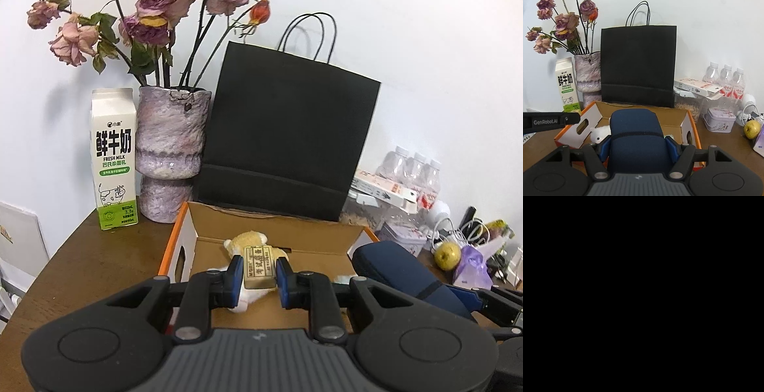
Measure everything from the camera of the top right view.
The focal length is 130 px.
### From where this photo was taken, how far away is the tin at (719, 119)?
approx. 37.2 cm

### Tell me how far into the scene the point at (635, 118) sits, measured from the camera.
approx. 14.8 cm

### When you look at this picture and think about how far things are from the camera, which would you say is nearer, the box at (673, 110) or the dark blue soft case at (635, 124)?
the dark blue soft case

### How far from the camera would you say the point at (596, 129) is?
approx. 32.4 cm

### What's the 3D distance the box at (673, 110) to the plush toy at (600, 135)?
approx. 23.5 cm

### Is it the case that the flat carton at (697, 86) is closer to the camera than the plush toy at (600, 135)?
no

